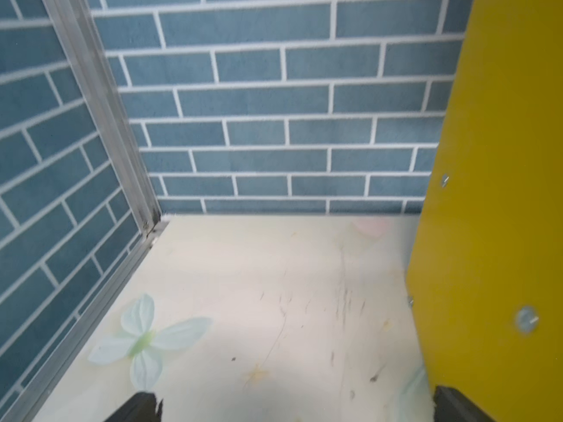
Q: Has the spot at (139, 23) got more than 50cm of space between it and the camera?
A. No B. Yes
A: A. No
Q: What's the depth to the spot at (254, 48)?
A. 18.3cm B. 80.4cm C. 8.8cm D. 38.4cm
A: D. 38.4cm
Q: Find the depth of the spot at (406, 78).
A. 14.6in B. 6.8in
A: A. 14.6in
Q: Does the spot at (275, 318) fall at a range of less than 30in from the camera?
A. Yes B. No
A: A. Yes
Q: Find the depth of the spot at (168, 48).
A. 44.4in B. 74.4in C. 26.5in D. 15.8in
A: D. 15.8in
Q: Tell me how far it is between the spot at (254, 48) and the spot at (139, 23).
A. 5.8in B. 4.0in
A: A. 5.8in
